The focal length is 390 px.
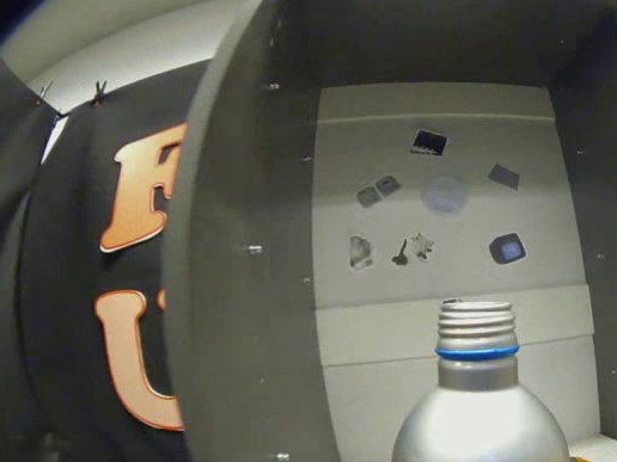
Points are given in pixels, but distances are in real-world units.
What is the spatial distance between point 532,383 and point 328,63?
581 millimetres

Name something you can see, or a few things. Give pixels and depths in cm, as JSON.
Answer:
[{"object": "open cabinet", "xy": [252, 254], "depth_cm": 30.0}, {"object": "cabinet back panel", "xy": [445, 205], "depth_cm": 50.4}]

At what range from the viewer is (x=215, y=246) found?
0.779 ft

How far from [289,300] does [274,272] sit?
1.99 inches

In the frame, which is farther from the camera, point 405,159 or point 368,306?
point 405,159

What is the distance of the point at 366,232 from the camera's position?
0.52 meters

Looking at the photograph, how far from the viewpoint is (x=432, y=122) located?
55.0 centimetres

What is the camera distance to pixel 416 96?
22.27 inches

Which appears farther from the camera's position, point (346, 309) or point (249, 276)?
point (346, 309)

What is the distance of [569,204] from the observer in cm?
45.2

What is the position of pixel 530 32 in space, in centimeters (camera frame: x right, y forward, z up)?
(24.0, 38.9, 31.4)

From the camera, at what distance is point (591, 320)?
1.264 ft

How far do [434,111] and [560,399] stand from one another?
510 millimetres

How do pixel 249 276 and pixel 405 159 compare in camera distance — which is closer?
pixel 249 276

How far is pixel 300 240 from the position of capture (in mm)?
458

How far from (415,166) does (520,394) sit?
48.1 cm

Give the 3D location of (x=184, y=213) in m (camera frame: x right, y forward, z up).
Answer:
(-0.070, 0.206, 0.013)

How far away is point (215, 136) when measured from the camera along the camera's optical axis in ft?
0.79
